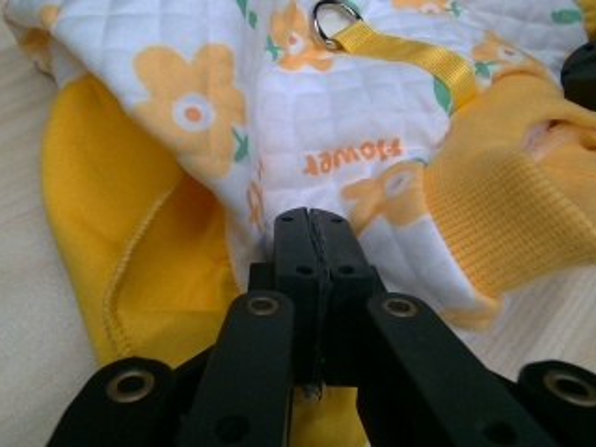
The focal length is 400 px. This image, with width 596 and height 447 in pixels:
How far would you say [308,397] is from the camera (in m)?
0.08

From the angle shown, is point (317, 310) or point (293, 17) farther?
point (293, 17)

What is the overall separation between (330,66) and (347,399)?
0.282ft

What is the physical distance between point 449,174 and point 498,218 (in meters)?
0.01

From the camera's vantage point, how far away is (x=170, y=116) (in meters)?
0.07

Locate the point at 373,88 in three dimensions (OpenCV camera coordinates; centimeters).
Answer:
(1.9, -3.5, 10.6)

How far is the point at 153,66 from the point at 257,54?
0.03 m

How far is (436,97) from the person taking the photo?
0.11 m

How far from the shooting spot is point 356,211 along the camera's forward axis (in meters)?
0.10

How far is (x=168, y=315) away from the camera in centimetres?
8.5

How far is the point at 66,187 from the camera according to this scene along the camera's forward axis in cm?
8.6

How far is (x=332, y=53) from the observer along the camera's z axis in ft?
0.40

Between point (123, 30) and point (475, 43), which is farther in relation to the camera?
point (475, 43)

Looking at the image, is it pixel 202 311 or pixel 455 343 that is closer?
pixel 455 343

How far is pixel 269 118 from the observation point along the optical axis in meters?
0.10

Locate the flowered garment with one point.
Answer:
(345,103)

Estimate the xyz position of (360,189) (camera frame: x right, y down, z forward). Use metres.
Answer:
(0.015, -0.008, 0.098)

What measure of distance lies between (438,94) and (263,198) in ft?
0.18
